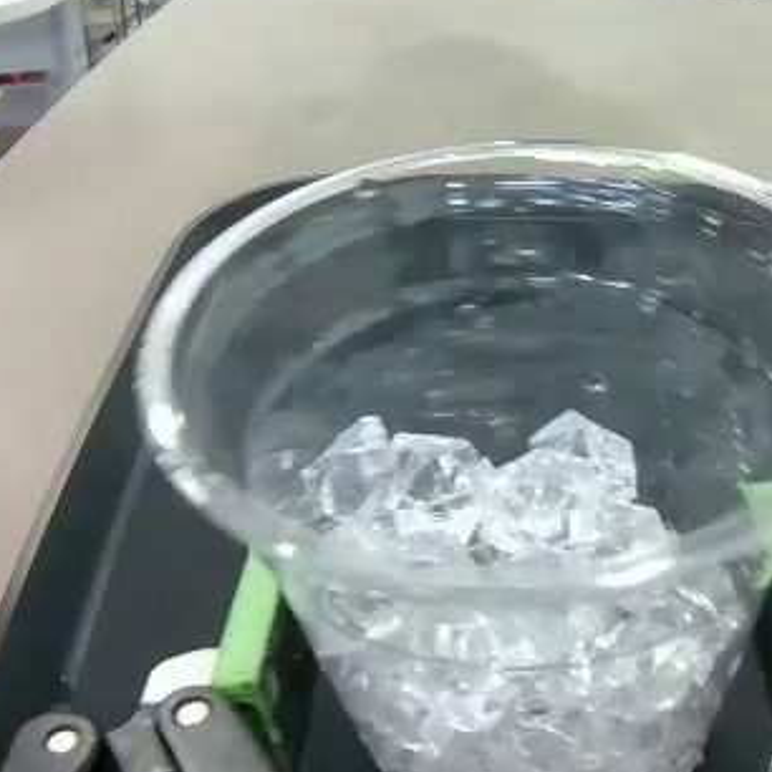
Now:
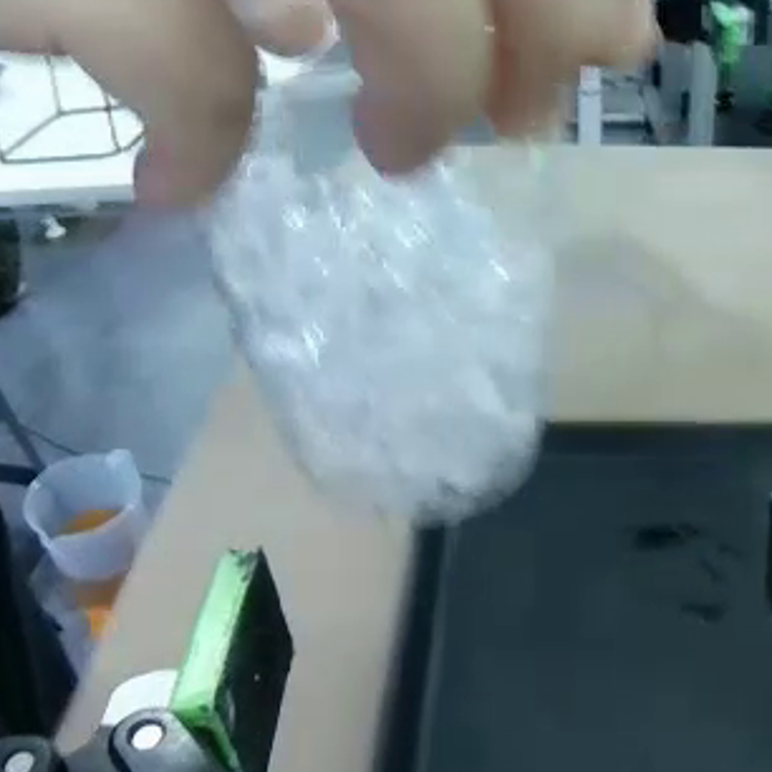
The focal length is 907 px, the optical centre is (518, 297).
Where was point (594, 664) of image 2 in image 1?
hidden
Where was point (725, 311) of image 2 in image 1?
[593, 97]
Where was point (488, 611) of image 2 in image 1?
hidden
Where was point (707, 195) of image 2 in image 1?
[584, 10]
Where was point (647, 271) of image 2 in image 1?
[505, 64]
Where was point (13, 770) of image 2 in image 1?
on the gripper
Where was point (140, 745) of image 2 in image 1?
on the gripper
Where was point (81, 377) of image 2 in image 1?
out of view
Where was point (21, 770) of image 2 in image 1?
on the gripper
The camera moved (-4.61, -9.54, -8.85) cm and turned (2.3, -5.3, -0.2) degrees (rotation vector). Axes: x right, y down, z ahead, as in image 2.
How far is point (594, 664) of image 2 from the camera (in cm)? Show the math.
Same point in image 1: hidden, so can't triangulate
Depth by eye: about 33.6 cm
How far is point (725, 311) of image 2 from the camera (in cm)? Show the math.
Same point in image 1: (593, 97)
Lens distortion: small
Corrected for the turn = (593, 97) rotated by (-2.3, 5.3, 0.2) degrees = (678, 133)
Parallax in y = 133 - 311 = -178 px
Pixels from centre = 133 - 297 = -164 px
Depth = (focal length * move down - pixels from centre * move ahead) / parallax = (907 * (-9.54) - (-164) * (-8.85)) / (-178) = (-8652.78 - 1451.4) / (-178) = -10104.18 / (-178) = 56.8 cm
